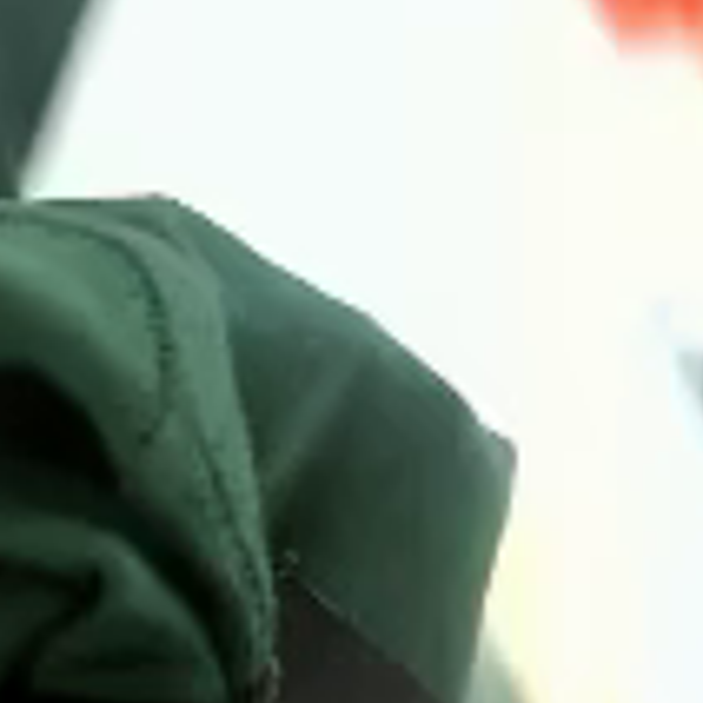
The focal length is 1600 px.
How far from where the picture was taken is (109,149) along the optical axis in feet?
2.263

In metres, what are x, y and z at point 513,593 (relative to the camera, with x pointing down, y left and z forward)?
(0.116, -0.077, 0.765)

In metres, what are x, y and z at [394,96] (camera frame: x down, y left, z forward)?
(-0.142, -0.024, 0.893)

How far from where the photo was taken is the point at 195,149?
74.0cm

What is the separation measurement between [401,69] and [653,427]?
0.842 ft

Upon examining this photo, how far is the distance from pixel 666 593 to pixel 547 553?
11.0 cm

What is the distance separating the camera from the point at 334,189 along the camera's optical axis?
0.815 m

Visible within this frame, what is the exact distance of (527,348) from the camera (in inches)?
34.81

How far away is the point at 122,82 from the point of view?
0.714m

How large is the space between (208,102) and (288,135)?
5.5cm

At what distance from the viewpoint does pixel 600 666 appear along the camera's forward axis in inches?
31.05

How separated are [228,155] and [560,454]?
0.246m

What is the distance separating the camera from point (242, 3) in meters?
0.819

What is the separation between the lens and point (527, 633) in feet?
2.495

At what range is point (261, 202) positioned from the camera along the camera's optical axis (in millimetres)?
764

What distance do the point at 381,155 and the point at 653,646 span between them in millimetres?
295

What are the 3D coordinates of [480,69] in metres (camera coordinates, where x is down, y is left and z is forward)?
(-0.171, -0.078, 0.974)
